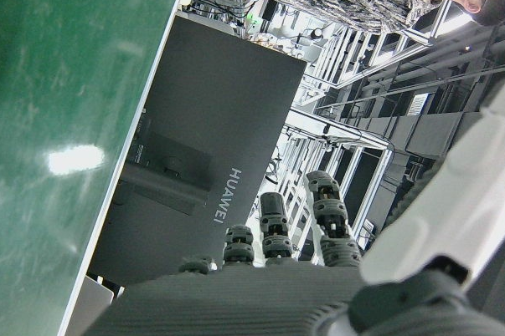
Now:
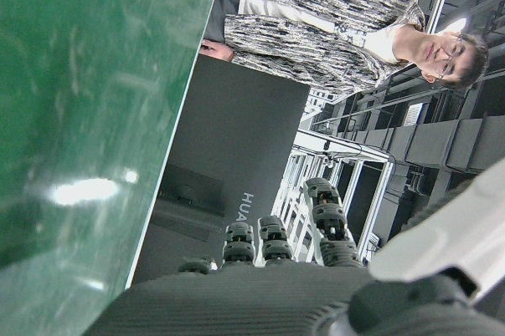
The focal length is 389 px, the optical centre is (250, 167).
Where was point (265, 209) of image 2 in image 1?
[252, 185]
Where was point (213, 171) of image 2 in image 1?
[201, 144]
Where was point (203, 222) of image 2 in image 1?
[187, 195]
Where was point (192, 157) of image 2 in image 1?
[181, 128]
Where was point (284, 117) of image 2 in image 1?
[278, 92]
